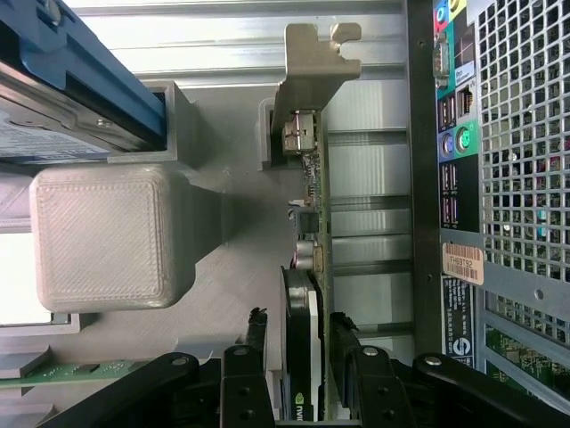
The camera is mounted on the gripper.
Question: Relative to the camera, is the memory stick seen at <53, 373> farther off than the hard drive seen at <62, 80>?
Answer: yep

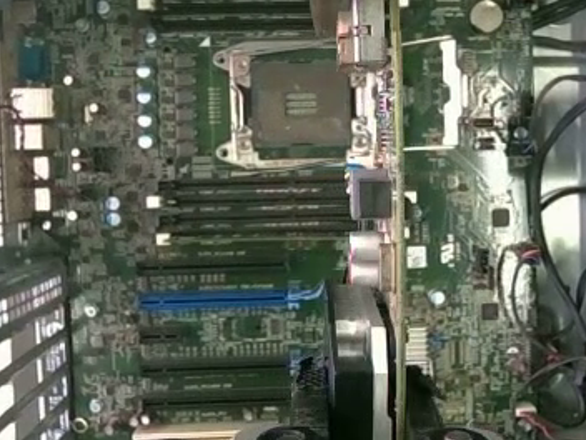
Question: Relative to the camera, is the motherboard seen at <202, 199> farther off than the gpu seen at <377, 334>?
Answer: yep

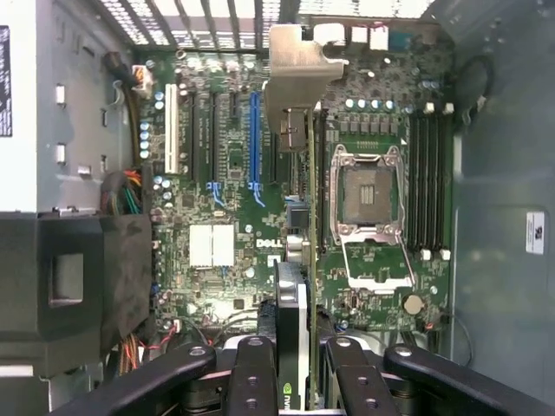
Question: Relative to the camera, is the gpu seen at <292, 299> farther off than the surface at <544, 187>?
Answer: nope

